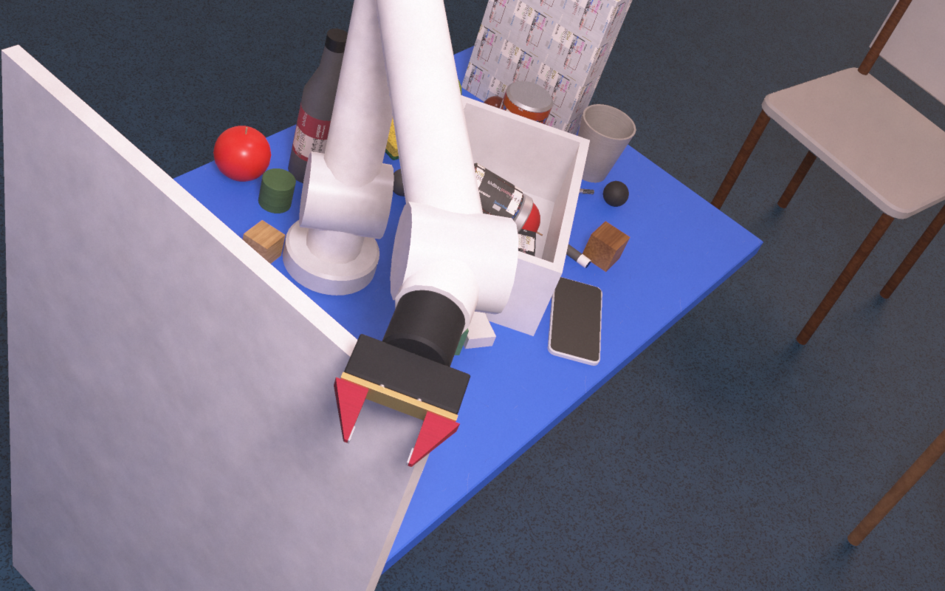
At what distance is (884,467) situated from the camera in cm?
260.8

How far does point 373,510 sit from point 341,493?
4.4 cm

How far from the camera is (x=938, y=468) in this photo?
2.654 m

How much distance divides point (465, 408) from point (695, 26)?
2732 millimetres

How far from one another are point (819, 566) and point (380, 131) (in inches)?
58.87

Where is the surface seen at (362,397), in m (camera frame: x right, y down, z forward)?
(-0.093, 0.087, 0.972)

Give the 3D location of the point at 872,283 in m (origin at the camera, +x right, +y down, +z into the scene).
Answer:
(1.077, -0.033, 3.086)

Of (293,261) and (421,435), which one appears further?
(293,261)

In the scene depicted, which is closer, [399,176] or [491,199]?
[491,199]

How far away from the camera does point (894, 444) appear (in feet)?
8.763

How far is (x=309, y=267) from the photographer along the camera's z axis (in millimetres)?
1450

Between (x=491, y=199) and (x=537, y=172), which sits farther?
(x=537, y=172)

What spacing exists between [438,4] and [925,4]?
6.335ft

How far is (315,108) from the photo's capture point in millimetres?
1521

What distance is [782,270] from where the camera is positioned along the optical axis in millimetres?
3021

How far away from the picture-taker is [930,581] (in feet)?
7.903

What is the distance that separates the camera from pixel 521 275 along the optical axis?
57.32 inches
